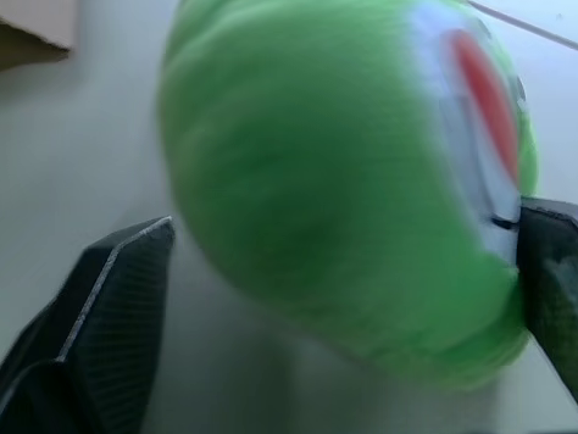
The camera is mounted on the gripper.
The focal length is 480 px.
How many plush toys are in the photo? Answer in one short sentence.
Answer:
There is one plush toy.
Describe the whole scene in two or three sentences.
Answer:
A round, bright green plush toy with a white and red patch on one side sits between two black gripper fingers. Behind it is a pale grey-white surface with a dark line near the top right, and the corner of something brown shows at the top left. The picture is somewhat blurry.
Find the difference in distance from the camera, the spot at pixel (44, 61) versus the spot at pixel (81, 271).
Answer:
about 0.047 meters
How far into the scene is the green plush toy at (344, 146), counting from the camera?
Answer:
about 0.068 meters
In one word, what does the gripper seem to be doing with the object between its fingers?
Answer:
Grasping
